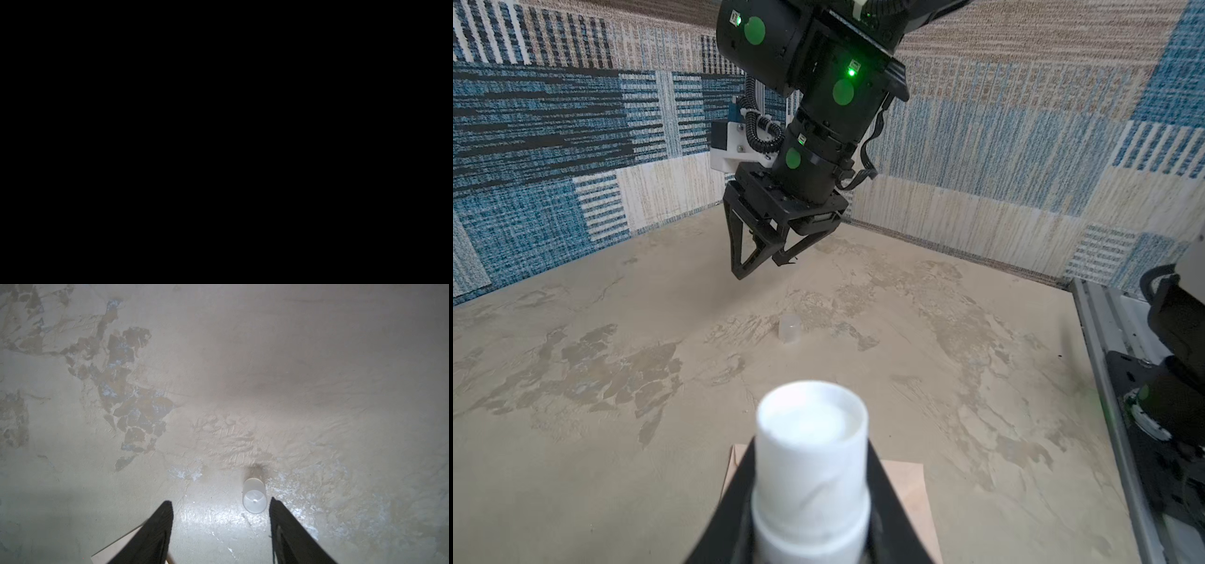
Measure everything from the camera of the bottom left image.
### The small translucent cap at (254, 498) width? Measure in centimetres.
2.3 cm

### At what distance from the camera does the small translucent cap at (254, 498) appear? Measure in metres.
It's 0.157 m away.

